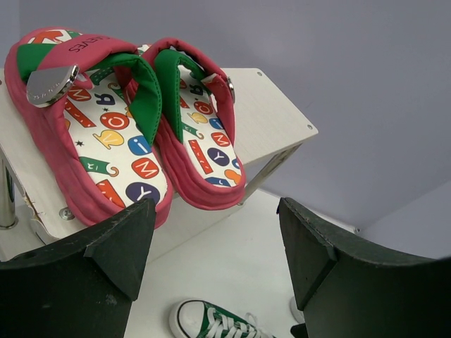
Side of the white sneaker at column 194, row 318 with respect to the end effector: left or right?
Left.
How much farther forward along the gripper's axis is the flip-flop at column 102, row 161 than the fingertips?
About 6.0 centimetres.
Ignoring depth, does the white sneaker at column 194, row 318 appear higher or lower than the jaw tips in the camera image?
Lower.
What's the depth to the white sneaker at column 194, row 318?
About 50.4 centimetres.
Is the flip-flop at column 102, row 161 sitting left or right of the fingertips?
Left.
